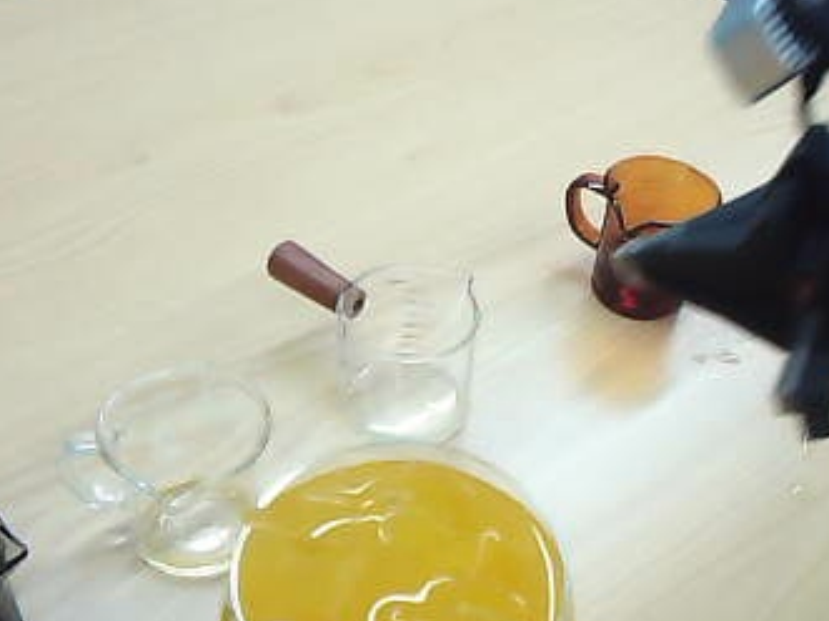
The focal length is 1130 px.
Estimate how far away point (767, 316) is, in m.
0.34
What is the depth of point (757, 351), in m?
0.58
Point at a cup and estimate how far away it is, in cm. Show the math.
Position in the image: (649, 194)
Edges: (601, 301), (658, 157)
Span in the image = sqrt((658 - 601)^2 + (301 - 157)^2) = 155 px
Real span ≈ 7.8 cm
Distance = focal length * real span / span in the image = 1130 * 7.8 / 155 = 56.9 cm
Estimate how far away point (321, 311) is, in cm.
55.4
